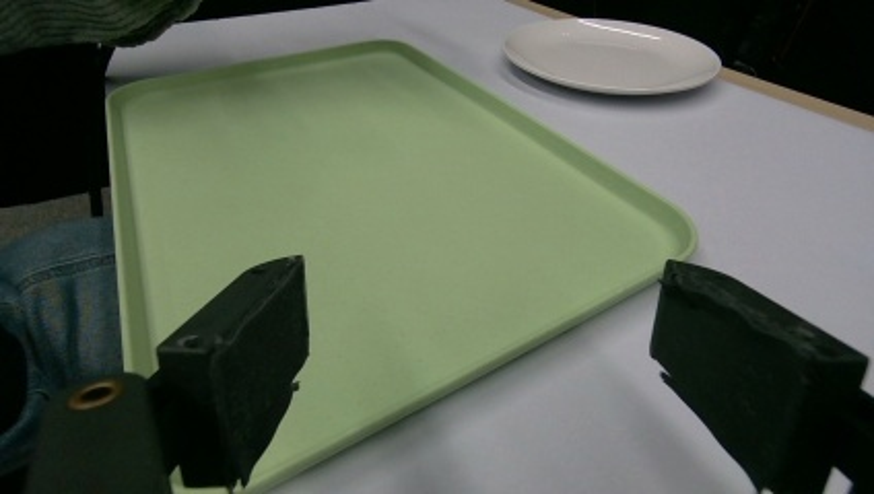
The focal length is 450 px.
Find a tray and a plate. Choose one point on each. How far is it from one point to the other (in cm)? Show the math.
Tray: at (361, 186), depth ≈ 28.4 cm
Plate: at (615, 54), depth ≈ 45.6 cm
Gap across the image ≈ 27.9 cm
Depth gap = 45.6 − 28.4 = 17.2 cm
Straight-line distance = √(gap across the image² + depth gap²) = √(27.9² + 17.2²) = 32.8 cm
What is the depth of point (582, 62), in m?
0.439
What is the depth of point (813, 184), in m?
0.288
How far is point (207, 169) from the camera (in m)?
0.303
